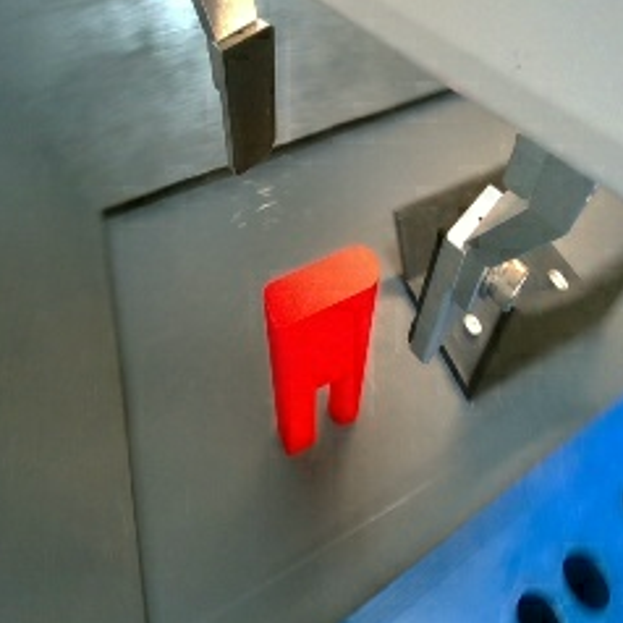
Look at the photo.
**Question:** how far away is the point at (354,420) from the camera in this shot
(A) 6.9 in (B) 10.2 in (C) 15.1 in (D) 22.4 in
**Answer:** B

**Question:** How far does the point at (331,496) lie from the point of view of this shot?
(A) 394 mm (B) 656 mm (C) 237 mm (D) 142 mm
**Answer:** C

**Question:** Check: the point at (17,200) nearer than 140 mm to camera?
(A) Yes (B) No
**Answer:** B

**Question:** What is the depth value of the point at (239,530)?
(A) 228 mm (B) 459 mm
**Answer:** A

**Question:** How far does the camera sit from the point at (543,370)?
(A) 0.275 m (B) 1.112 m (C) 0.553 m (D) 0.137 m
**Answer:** A

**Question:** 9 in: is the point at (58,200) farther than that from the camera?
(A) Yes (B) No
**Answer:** A

